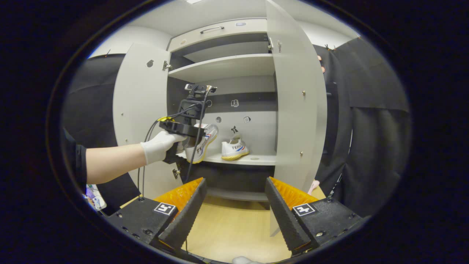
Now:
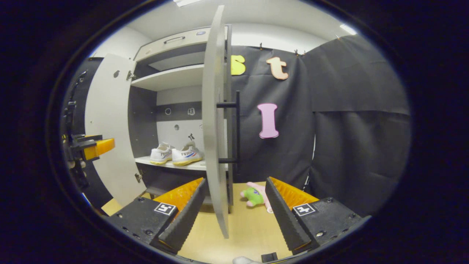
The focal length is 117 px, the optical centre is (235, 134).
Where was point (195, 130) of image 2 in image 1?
[239, 123]
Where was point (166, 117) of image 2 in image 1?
[206, 109]
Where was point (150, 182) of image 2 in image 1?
[188, 177]
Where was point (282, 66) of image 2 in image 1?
[319, 60]
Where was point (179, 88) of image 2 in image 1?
[220, 79]
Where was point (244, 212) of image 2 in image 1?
hidden
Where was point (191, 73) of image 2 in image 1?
[237, 63]
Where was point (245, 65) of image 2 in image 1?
hidden
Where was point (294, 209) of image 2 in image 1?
on the gripper
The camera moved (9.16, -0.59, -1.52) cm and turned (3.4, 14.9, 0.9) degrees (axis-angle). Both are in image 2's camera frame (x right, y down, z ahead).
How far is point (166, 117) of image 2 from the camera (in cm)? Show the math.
Match in image 1: (206, 109)
Lens distortion: too large to triangulate
Estimated depth: about 65.9 cm
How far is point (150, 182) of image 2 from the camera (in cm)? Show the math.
Match in image 1: (188, 177)
Lens distortion: too large to triangulate
Estimated depth: about 50.2 cm
